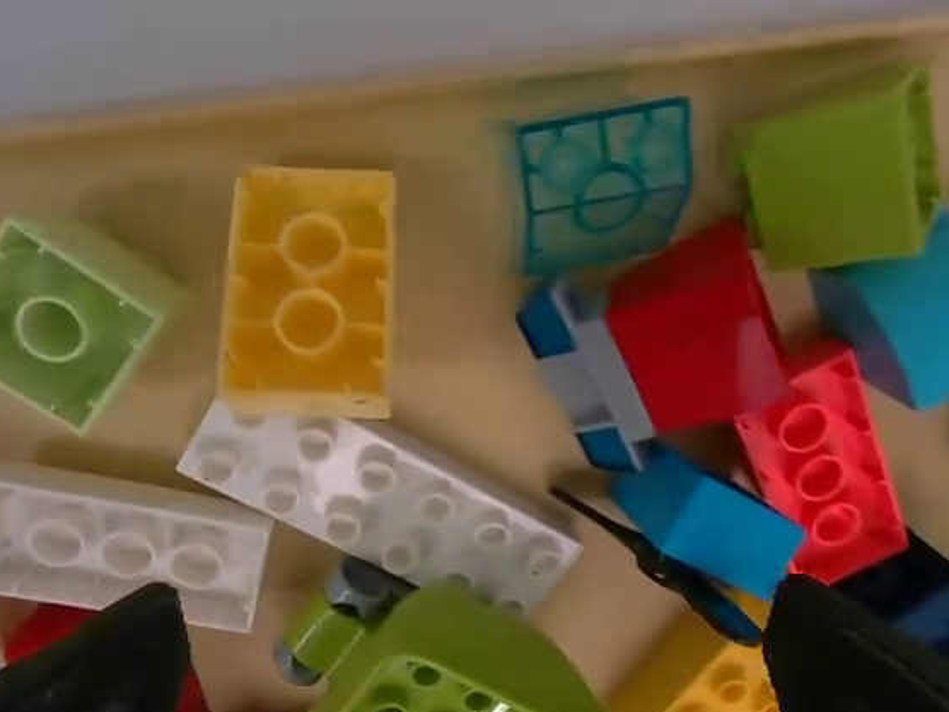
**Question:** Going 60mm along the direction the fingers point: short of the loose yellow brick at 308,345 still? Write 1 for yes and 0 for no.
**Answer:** 0

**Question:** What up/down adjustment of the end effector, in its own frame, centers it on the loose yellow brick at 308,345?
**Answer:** 21mm up

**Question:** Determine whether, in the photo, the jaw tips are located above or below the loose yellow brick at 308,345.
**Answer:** below

